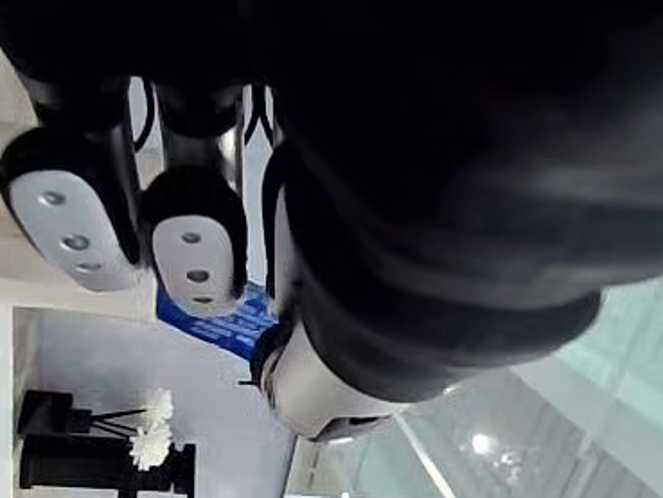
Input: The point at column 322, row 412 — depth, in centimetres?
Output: Close to 10.1 cm.
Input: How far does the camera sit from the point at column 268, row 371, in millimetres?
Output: The camera is 116 mm from the point at column 268, row 371.
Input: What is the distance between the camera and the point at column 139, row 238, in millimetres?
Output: It's about 114 mm away.
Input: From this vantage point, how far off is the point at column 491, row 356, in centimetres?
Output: Approximately 6.9 cm.
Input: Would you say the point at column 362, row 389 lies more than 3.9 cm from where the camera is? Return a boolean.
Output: True
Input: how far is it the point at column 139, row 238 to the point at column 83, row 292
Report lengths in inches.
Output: About 3.3 in apart.
